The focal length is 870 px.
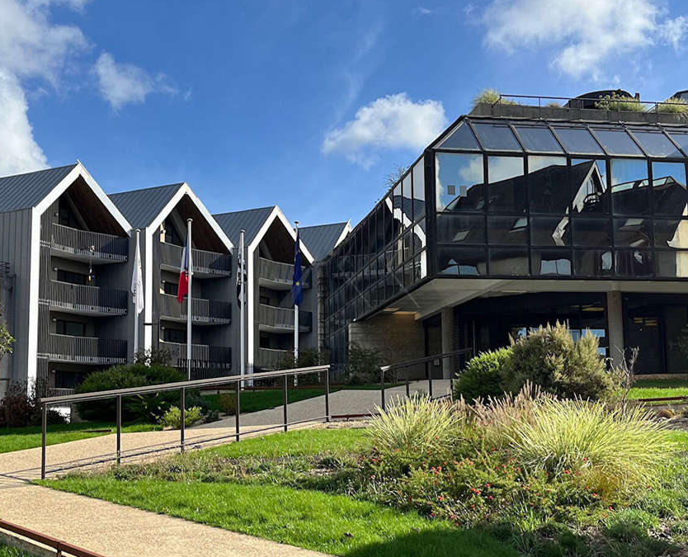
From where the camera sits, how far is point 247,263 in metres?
44.8

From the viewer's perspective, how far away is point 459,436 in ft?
34.2

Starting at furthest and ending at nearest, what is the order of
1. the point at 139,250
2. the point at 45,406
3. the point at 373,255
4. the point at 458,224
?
the point at 139,250, the point at 373,255, the point at 458,224, the point at 45,406

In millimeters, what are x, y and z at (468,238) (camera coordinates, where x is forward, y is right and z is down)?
(24888, 3598, -1139)

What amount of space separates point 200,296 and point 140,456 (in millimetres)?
32299

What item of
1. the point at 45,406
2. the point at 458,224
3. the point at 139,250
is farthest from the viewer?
the point at 139,250

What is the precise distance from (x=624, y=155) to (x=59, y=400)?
19.5 m

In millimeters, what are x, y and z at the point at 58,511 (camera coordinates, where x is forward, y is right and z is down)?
(9440, -3080, 2508)

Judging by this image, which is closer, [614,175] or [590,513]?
[590,513]

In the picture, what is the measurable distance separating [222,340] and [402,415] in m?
34.2

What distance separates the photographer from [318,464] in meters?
11.1

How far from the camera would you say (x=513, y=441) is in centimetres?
909

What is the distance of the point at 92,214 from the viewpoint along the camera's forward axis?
1544 inches

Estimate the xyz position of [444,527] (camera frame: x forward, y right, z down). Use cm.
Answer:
(776, 90, 223)

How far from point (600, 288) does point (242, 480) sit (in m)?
18.7

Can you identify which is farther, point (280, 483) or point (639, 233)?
point (639, 233)

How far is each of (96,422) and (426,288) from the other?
10498 mm

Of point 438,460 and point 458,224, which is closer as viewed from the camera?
point 438,460

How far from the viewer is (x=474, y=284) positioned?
25891mm

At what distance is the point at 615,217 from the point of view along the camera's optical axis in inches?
1011

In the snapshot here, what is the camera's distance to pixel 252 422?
746 inches

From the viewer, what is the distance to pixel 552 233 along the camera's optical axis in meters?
25.4

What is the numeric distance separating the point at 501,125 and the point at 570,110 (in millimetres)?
2973
